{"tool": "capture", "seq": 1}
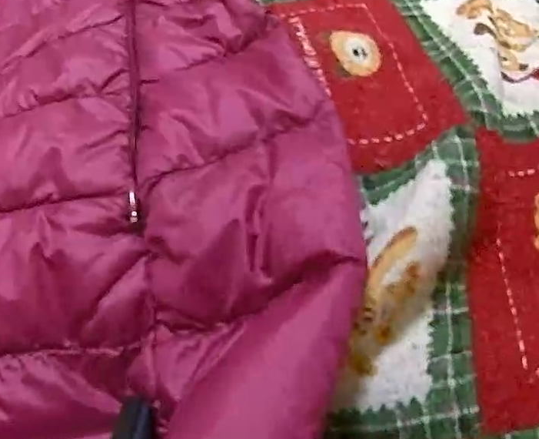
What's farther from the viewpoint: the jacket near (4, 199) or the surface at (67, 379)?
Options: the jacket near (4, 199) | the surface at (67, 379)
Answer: the jacket near (4, 199)
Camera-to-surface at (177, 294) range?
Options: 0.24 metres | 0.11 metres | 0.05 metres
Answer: 0.11 metres
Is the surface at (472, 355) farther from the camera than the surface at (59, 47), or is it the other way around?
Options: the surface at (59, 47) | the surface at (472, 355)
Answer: the surface at (59, 47)
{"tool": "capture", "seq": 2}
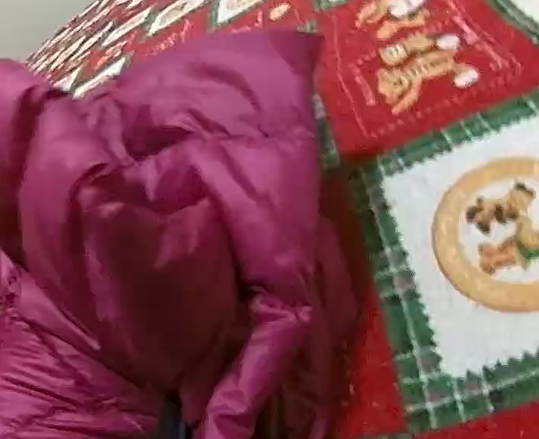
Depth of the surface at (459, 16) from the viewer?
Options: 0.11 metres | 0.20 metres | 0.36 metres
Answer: 0.20 metres
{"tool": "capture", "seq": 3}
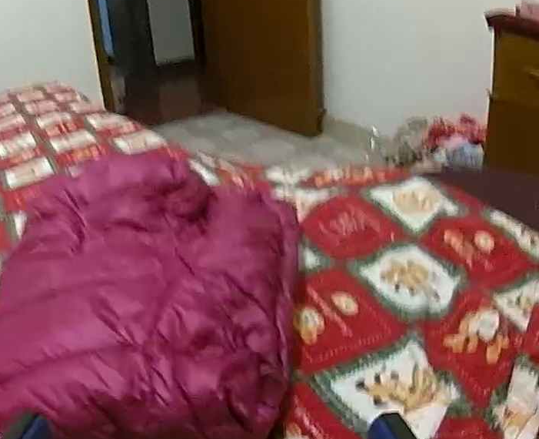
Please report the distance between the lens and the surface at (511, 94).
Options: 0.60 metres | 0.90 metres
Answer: 0.90 metres
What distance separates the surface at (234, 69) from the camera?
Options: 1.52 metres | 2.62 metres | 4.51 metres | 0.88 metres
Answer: 2.62 metres
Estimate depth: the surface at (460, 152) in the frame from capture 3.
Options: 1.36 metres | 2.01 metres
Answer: 1.36 metres
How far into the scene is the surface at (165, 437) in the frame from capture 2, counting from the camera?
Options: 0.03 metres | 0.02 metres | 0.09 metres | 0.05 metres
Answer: 0.09 metres
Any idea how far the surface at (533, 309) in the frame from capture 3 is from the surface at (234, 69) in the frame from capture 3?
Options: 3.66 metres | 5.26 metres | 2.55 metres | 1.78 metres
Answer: 2.55 metres
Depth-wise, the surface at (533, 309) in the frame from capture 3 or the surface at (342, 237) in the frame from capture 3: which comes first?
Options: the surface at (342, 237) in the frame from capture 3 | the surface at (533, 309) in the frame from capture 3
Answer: the surface at (533, 309) in the frame from capture 3
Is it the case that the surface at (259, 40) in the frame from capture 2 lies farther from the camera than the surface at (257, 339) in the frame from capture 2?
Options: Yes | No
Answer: Yes
